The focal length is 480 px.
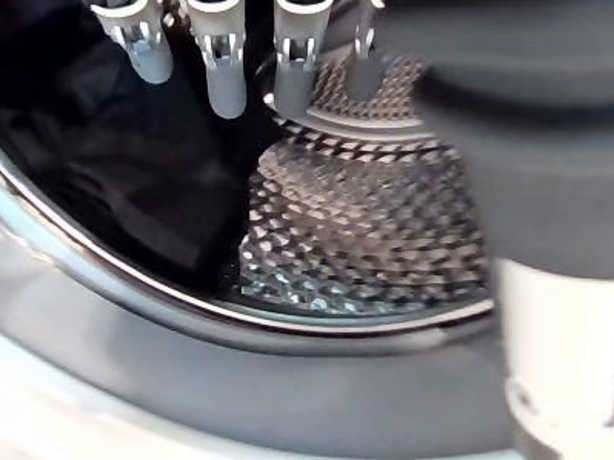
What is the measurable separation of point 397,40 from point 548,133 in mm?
23

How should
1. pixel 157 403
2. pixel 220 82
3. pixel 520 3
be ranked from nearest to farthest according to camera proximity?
pixel 520 3
pixel 220 82
pixel 157 403

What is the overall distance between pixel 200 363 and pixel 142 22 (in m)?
0.153

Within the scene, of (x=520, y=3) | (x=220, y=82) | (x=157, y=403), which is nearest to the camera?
(x=520, y=3)

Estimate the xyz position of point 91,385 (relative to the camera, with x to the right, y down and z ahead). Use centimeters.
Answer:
(-9.9, 7.1, 21.7)

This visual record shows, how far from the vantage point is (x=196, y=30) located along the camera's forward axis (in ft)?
0.435

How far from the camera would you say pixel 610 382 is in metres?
0.090

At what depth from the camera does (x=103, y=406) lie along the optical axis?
21.9 centimetres

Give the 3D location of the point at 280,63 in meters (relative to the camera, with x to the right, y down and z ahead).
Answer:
(-0.009, -0.055, 0.156)

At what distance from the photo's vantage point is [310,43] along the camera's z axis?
0.142m

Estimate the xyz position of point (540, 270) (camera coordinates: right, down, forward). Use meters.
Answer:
(0.037, 0.006, 0.079)

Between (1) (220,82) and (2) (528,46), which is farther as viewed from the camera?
(1) (220,82)

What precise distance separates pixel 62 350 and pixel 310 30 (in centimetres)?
18.0

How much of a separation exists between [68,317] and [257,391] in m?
0.095

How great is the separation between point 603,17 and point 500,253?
40mm

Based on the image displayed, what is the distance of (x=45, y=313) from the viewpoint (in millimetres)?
218

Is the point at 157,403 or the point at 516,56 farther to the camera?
the point at 157,403

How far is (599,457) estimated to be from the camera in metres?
0.106

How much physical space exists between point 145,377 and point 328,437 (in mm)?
87

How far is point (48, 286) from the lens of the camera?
0.716 ft

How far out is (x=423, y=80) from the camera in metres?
0.076

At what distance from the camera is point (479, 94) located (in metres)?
0.066
